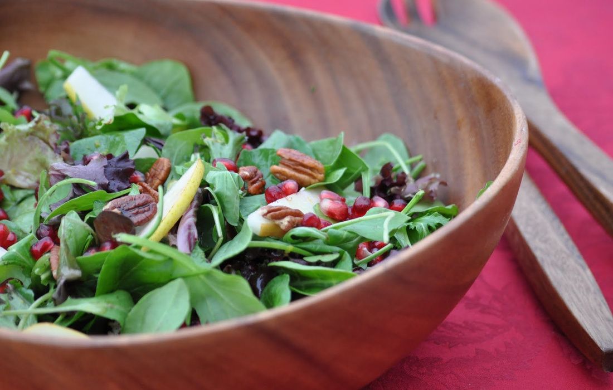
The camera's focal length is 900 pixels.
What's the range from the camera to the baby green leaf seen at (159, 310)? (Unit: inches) Looks like 16.1 in.
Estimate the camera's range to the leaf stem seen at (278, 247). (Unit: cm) Somewhere near 43.9 cm.
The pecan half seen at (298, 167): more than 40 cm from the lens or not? yep
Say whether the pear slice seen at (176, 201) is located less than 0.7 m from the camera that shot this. yep
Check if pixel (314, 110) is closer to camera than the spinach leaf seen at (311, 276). nope
